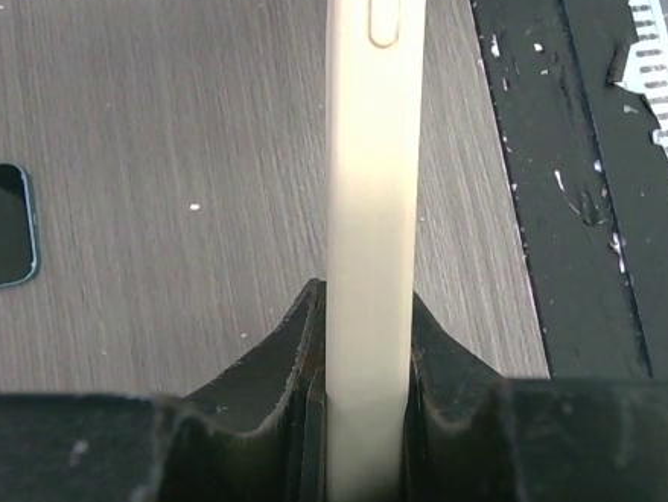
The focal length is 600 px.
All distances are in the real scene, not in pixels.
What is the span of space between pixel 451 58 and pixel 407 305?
1.060ft

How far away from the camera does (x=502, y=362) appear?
0.35 meters

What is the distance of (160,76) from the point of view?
36.5 centimetres

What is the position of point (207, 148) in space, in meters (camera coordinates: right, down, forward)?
(-0.075, -0.061, 0.360)

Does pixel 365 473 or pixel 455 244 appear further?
pixel 455 244

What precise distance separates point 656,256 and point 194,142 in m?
0.29

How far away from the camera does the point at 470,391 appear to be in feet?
0.26

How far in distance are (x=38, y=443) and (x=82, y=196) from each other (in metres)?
0.35

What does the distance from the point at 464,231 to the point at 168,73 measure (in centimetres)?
20.4

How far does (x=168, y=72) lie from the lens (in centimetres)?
36.5

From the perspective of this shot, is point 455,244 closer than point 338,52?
No

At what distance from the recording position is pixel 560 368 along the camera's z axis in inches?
13.70

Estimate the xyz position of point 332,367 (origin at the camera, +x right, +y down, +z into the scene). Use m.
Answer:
(0.000, 0.016, 0.082)

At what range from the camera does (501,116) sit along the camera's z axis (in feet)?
1.20

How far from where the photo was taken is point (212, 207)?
0.36 m

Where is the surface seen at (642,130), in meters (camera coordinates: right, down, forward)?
(0.196, -0.077, 0.363)

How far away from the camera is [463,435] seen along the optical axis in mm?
42

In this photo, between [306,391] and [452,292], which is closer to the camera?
[306,391]

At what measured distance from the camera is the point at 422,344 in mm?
101

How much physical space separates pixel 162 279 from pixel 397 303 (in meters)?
0.29

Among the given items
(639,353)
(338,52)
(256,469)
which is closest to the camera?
(256,469)

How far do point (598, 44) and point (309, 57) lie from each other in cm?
18.7

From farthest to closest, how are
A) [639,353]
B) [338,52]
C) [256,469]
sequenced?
[639,353]
[338,52]
[256,469]
